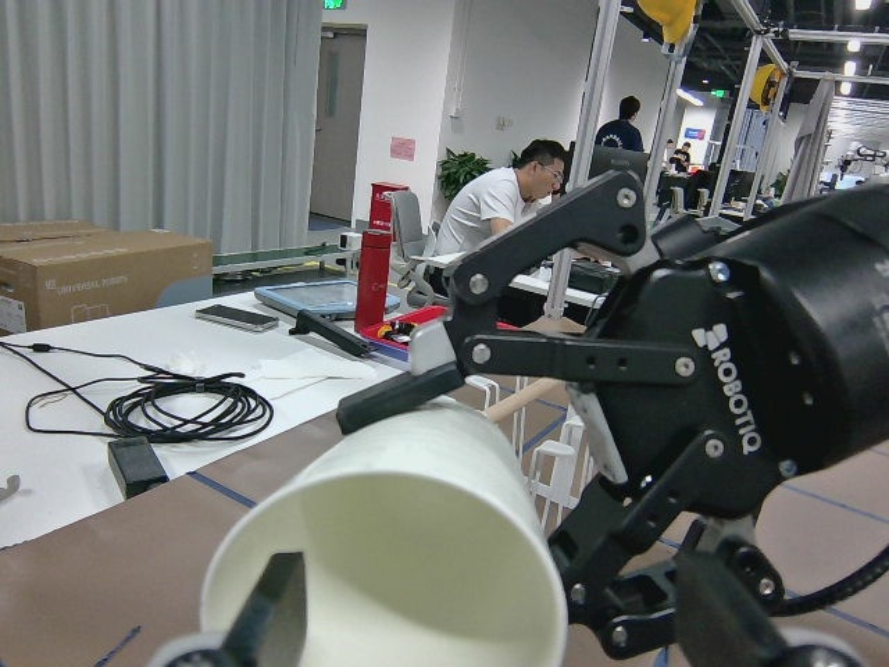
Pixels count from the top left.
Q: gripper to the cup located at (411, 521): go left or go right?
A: The answer is left.
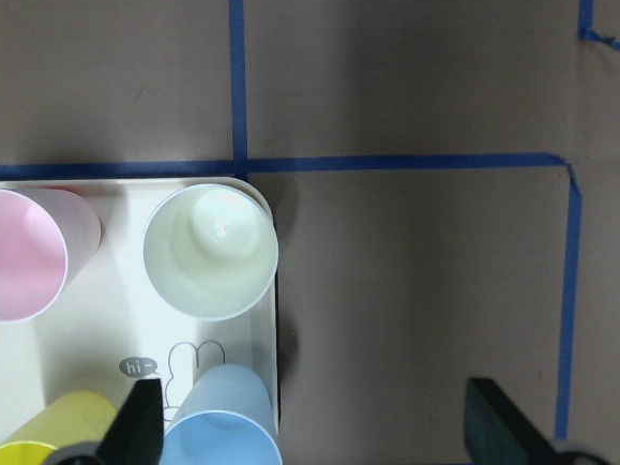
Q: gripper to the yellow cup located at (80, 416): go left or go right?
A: The answer is left.
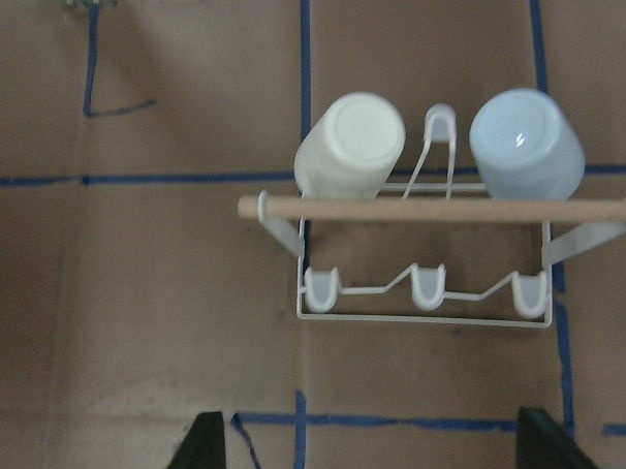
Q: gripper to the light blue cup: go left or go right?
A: The answer is right.
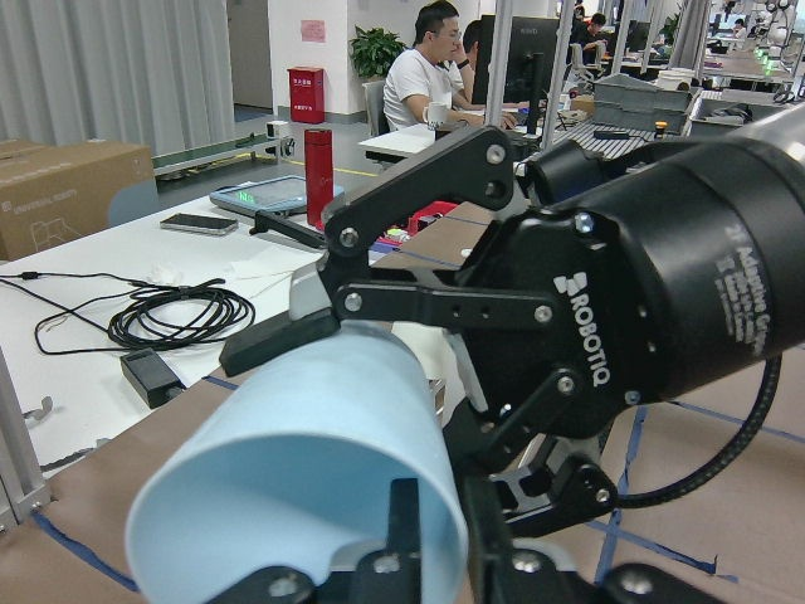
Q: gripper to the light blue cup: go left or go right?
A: The answer is left.
